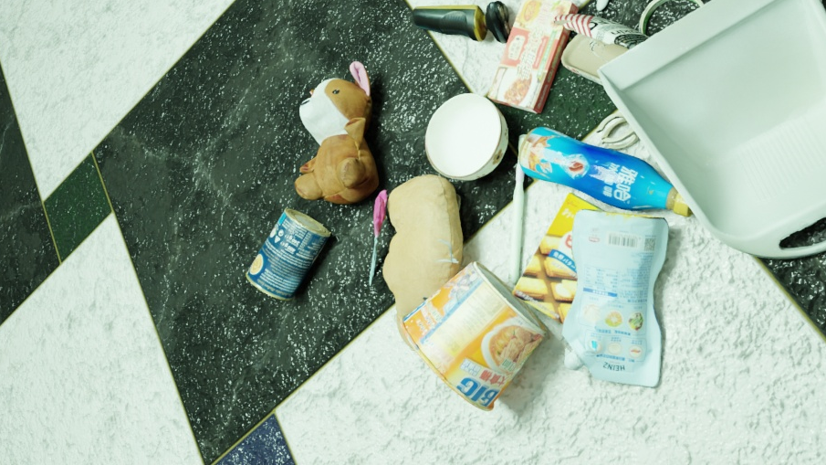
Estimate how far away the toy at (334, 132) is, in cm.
119.0
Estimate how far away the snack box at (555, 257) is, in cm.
98.5
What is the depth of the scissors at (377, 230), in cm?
112.2
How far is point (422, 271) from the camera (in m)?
1.04
